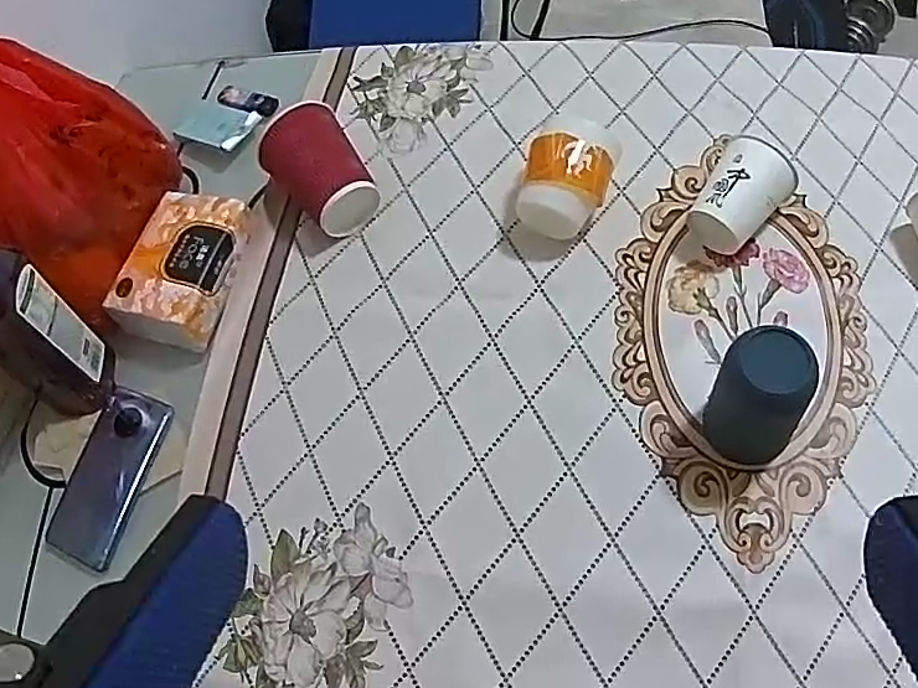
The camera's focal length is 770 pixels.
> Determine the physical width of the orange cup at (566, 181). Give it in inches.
2.7 inches.
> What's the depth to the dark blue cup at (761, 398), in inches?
18.1 inches.
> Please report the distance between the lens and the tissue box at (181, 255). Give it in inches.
23.5 inches.
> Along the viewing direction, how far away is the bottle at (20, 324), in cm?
46.4 centimetres.
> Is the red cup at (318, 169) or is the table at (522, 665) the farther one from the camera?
The red cup.
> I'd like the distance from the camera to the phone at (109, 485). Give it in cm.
52.8 centimetres.
